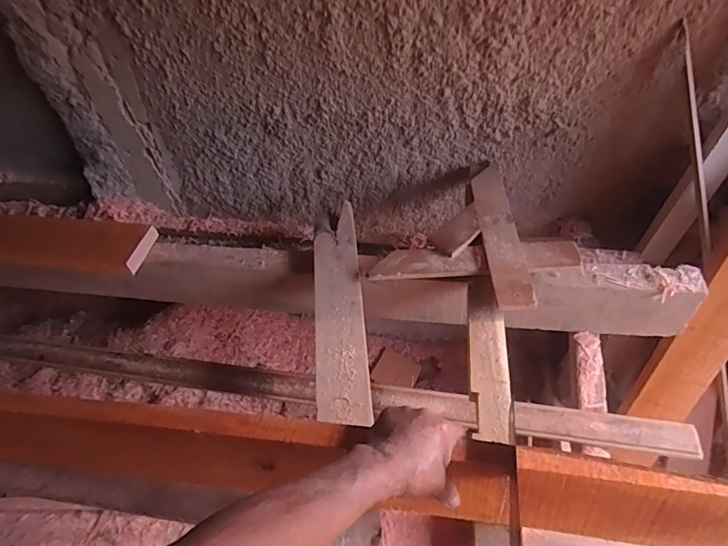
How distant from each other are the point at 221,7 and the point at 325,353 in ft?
2.05

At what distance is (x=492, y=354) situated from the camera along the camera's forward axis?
2.333 feet

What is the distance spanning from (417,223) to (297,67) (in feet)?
1.48

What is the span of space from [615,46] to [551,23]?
121 millimetres

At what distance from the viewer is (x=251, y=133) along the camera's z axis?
100.9cm

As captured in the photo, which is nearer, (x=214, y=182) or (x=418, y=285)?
(x=418, y=285)

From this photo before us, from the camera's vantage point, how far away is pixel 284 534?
35.3cm

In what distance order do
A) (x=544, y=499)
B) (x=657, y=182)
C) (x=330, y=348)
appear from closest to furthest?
(x=544, y=499) → (x=330, y=348) → (x=657, y=182)

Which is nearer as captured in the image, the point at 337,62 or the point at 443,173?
the point at 337,62

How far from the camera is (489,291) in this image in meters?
0.77

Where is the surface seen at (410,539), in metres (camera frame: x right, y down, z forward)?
(0.060, 0.341, 0.600)

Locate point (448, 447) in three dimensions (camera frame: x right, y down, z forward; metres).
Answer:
(0.091, 0.188, 0.505)

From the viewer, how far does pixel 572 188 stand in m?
1.03

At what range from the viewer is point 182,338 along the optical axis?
4.408 feet

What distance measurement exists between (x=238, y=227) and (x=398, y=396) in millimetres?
545

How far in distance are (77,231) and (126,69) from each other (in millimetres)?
405

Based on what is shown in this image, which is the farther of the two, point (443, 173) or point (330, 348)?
point (443, 173)

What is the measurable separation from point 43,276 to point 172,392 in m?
0.46

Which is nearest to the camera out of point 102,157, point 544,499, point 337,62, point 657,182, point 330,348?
point 544,499

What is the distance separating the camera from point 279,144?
1.02 m

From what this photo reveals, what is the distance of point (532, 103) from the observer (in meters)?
0.89

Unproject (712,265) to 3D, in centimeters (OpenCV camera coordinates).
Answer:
(65.0, -1.3, 87.4)

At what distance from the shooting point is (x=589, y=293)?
82.4 cm
